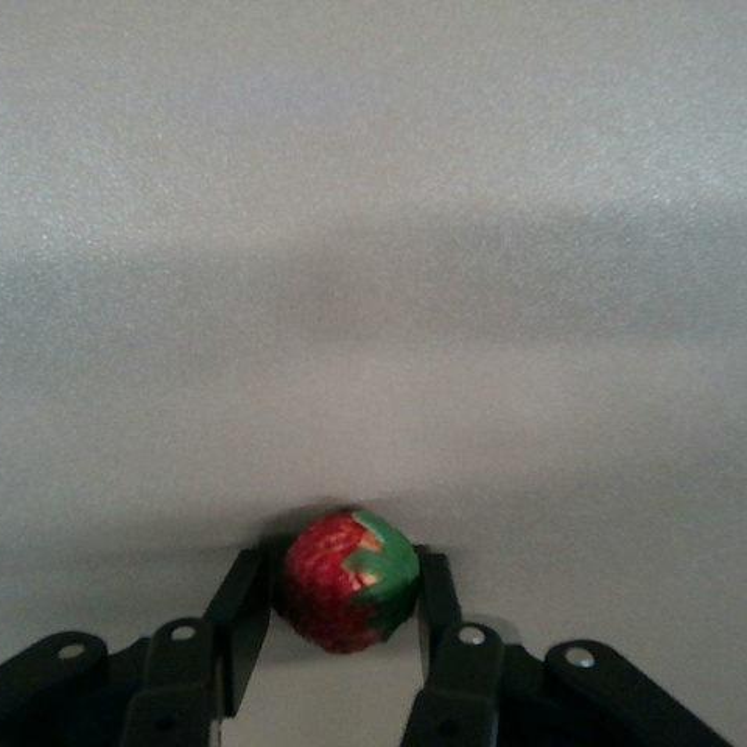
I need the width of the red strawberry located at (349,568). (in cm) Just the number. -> 3.3
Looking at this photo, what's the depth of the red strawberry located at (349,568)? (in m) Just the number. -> 0.136
